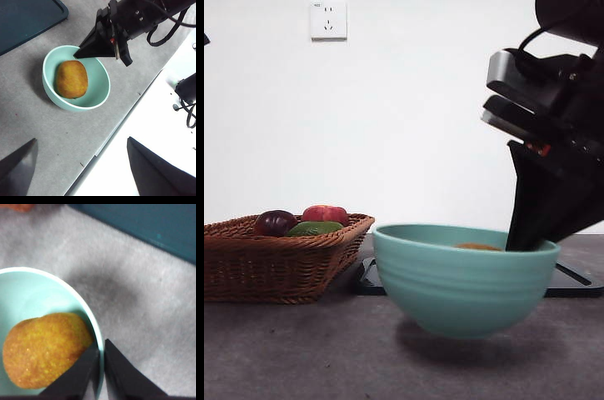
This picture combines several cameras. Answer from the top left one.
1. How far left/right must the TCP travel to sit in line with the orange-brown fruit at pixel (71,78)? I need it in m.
0.021 m to the left.
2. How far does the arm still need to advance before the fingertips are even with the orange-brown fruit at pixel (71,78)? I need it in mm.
208 mm.
